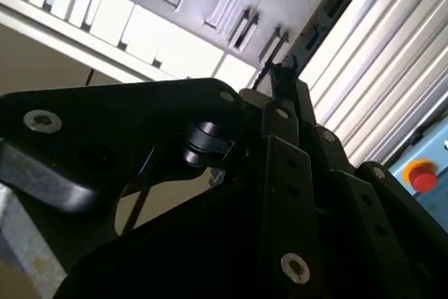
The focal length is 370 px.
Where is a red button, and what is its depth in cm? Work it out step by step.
Position in the image: (423, 177)
Edges: (411, 183), (436, 174)
Size in the image = √((436 - 411)² + (183 - 174)²) = 27 px
Real size ≈ 2.9 cm
Distance = focal length × real size / size in the image = 370 × 2.9 / 27 = 39.7 cm
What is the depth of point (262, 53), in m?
0.376
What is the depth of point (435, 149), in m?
0.407
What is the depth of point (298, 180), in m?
0.087
